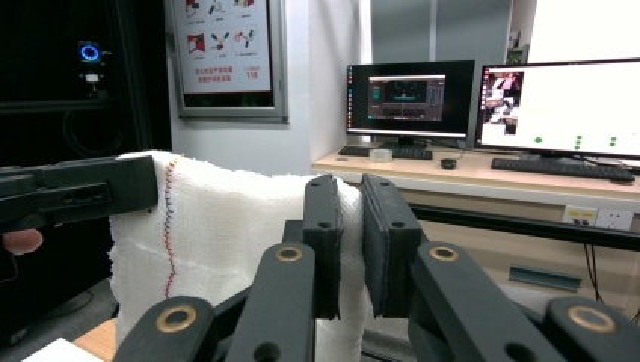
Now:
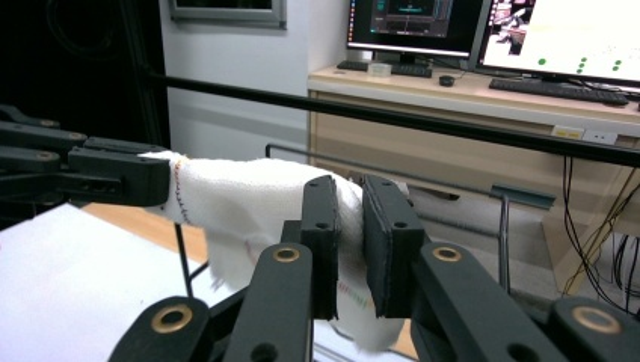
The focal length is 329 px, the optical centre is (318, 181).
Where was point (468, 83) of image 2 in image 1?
[469, 164]
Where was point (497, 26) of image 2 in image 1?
[489, 109]
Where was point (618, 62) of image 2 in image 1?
[613, 139]
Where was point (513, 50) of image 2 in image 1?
[509, 130]
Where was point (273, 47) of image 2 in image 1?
[277, 140]
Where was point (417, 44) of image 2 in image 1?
[414, 127]
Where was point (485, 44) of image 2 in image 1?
[480, 125]
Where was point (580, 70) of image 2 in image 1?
[577, 146]
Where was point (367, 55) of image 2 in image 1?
[366, 138]
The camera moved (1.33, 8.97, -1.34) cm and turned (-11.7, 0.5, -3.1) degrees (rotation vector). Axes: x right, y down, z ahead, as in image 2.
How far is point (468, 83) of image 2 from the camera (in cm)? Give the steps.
In image 1: (469, 164)
Lens distortion: small
Without the rotation = (469, 164) rotated by (11.7, -0.5, 3.1) degrees = (472, 104)
Shift in y = 104 − 83 = 21 px
Pixels from centre = 104 − 181 = -77 px
Depth = (focal length × move down − pixels from centre × move ahead) / shift = (329 × 8.97 − (-77) × (-1.34)) / 21 = (2951.13 − 103.18) / 21 = 2847.95 / 21 = 135.6 cm
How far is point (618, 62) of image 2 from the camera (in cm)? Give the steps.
In image 1: (613, 139)
Lens distortion: small
Without the rotation = (613, 139) rotated by (11.7, -0.5, 3.1) degrees = (624, 86)
Shift in y = 86 − 62 = 24 px
Pixels from centre = 86 − 181 = -95 px
Depth = (focal length × move down − pixels from centre × move ahead) / shift = (329 × 8.97 − (-95) × (-1.34)) / 24 = (2951.13 − 127.3) / 24 = 2823.83 / 24 = 117.7 cm
